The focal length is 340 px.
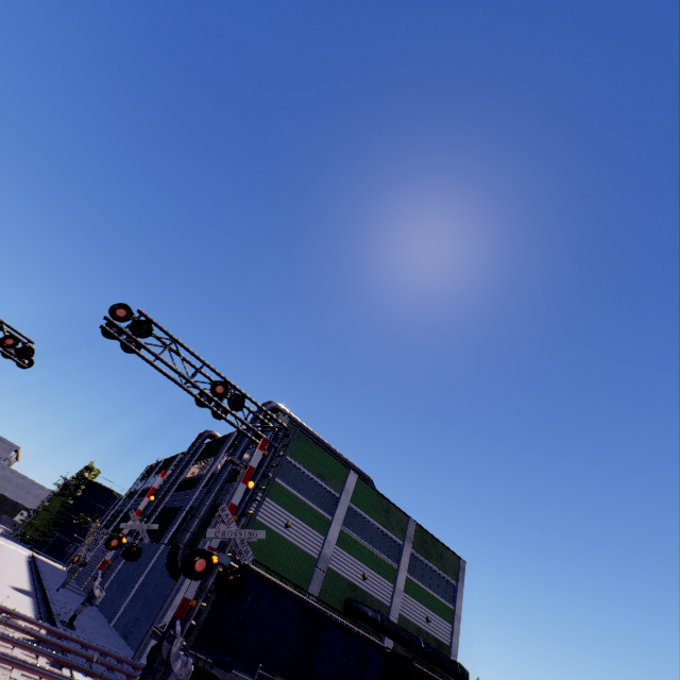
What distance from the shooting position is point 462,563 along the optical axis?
33.5 m

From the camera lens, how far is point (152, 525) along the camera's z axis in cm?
1923

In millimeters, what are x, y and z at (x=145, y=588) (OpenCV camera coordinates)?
(-12884, 16395, 22469)

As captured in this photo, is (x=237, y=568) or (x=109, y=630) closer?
(x=237, y=568)

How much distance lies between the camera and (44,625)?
13.5 m

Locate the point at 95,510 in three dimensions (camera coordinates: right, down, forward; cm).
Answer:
(-4486, 3124, 6228)

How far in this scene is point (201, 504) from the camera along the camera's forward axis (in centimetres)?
2158

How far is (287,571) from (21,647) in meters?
15.1

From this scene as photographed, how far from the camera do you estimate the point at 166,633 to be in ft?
31.8

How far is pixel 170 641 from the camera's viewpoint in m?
8.73

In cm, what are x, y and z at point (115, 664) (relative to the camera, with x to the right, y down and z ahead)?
(-848, 1225, 1283)

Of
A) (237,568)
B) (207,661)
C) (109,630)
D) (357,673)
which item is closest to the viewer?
(237,568)

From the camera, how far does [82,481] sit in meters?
62.2

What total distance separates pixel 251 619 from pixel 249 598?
873mm

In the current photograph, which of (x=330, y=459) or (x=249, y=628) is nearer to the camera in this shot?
(x=249, y=628)

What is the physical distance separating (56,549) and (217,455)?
52.0 m

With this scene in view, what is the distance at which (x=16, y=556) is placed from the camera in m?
35.9

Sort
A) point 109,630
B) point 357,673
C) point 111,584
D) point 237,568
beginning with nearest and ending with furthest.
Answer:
point 237,568 → point 357,673 → point 109,630 → point 111,584

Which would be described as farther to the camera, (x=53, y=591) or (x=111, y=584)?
(x=111, y=584)

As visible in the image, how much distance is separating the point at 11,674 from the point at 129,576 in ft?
71.0

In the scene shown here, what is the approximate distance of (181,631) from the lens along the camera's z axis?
352 inches

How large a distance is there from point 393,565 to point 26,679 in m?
25.4

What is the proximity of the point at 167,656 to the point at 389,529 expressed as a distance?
2406 cm
